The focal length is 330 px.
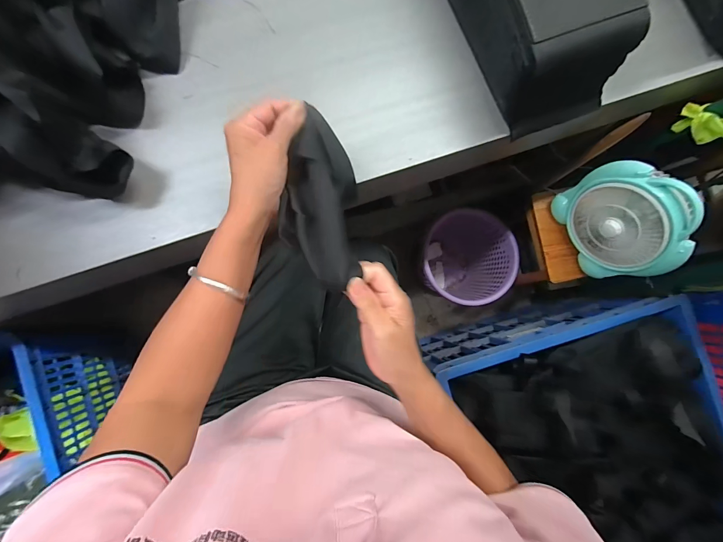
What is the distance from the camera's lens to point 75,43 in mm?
355

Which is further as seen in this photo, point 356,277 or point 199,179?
point 199,179

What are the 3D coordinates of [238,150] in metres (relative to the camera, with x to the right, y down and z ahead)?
(-0.117, -0.115, 0.318)

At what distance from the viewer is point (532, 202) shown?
0.810 m

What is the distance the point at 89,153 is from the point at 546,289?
49.27 inches

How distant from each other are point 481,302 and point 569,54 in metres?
0.613

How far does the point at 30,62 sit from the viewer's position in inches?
15.39

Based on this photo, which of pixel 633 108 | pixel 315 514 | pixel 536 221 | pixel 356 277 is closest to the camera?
pixel 315 514

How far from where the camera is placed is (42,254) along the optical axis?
16.33 inches

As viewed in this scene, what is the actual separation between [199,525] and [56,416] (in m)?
0.541

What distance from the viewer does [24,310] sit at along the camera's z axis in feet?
1.688

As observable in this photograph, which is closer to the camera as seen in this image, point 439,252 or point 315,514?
point 315,514

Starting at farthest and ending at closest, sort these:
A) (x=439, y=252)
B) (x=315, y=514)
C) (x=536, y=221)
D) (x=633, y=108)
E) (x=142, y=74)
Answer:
(x=439, y=252) → (x=536, y=221) → (x=633, y=108) → (x=142, y=74) → (x=315, y=514)

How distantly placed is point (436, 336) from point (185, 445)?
3.079 ft

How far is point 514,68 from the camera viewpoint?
422 millimetres

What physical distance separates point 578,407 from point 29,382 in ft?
3.270

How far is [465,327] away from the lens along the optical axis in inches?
44.78

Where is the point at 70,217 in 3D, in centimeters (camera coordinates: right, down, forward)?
(-36.7, -6.7, 42.1)

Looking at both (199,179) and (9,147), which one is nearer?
(9,147)

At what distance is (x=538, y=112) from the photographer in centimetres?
47.7

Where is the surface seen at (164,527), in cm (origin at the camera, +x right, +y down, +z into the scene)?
(-12.3, 16.0, 20.7)

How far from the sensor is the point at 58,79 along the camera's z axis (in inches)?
16.15

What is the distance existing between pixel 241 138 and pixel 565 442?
2.444 feet
